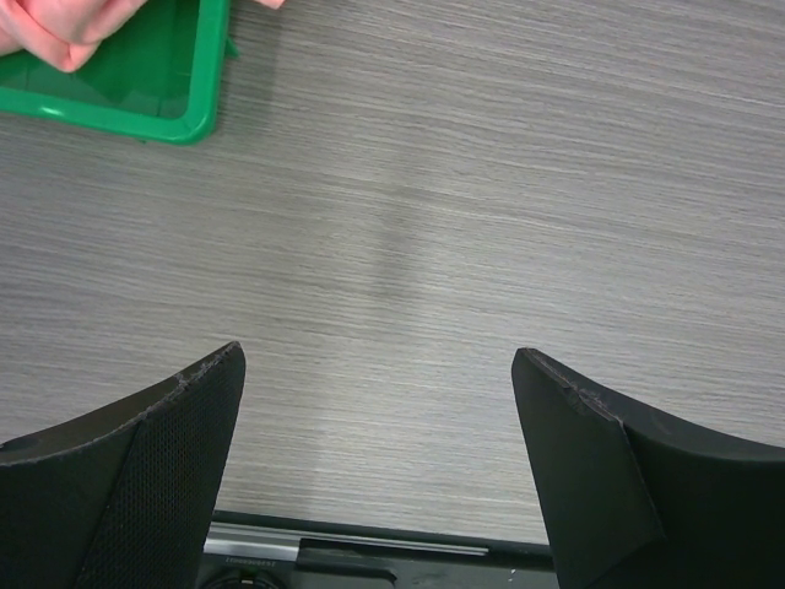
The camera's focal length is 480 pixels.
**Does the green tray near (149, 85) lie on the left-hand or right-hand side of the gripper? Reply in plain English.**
Left, as far as I can tell.

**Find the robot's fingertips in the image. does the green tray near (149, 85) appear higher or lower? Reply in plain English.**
The green tray near (149, 85) is higher in the image.

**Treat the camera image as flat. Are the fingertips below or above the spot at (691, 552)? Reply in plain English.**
The fingertips appear above the spot at (691, 552) in the camera image.

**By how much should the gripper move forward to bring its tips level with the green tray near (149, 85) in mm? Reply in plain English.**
202 mm from the fingertips.

